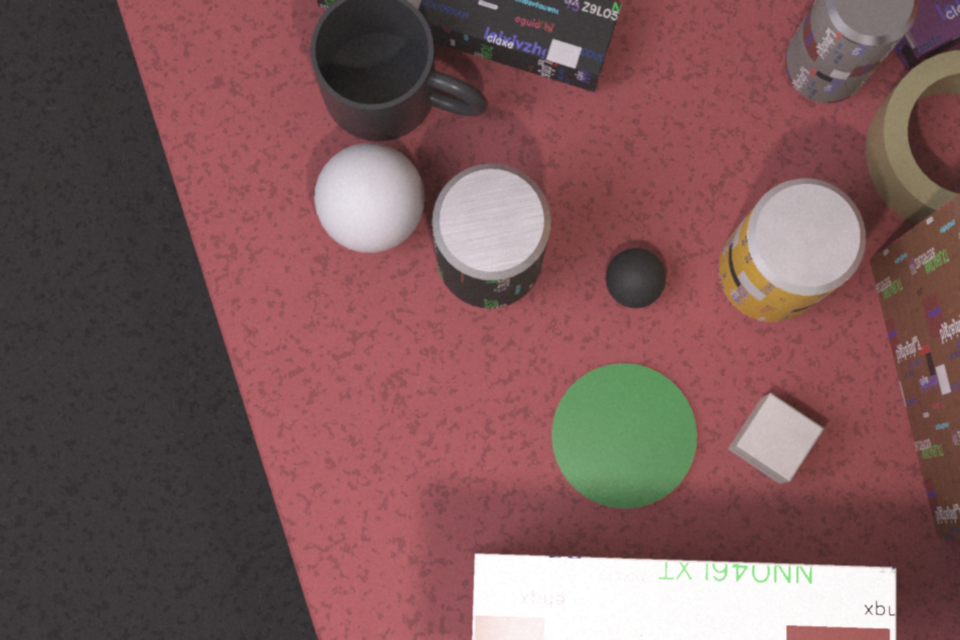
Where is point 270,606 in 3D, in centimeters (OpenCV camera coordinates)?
(-21.0, 28.7, 172.5)

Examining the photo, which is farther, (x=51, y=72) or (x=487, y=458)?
(x=51, y=72)

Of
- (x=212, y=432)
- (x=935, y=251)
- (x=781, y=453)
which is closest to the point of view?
(x=935, y=251)

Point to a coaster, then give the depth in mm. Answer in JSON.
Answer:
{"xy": [624, 435], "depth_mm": 1058}

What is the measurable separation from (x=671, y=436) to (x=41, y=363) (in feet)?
2.95

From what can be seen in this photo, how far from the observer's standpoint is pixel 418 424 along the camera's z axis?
1.06m

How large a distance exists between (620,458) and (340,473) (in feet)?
0.56

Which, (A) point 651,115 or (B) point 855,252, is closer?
(B) point 855,252

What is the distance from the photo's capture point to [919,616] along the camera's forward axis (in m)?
1.05

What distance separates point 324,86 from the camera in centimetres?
101.0

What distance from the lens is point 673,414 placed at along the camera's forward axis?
1060mm

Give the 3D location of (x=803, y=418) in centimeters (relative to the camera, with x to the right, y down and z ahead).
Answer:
(19.3, 5.9, 102.6)

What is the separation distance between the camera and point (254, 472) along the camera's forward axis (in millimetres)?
1743

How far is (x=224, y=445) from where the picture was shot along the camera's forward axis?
174.6 centimetres

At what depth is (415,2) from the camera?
1057 millimetres

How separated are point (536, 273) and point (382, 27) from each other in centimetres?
19.1

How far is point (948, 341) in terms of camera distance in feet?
3.11

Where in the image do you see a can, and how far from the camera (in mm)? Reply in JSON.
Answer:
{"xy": [844, 45], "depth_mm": 974}

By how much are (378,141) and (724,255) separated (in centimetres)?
22.8
